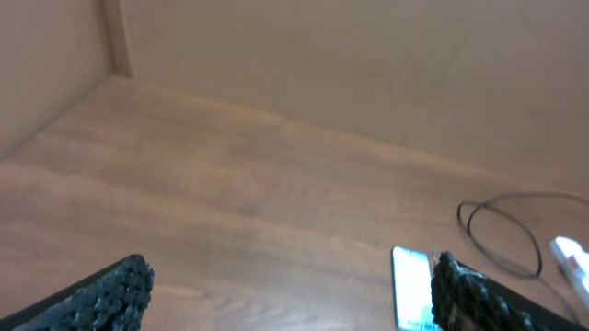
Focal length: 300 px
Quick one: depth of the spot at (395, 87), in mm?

781 mm.

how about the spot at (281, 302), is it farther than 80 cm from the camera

No.

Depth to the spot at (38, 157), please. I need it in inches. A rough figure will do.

24 in.

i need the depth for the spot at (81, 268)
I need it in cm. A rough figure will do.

47 cm.

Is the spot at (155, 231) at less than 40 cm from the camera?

No.

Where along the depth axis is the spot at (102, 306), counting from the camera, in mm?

73 mm.

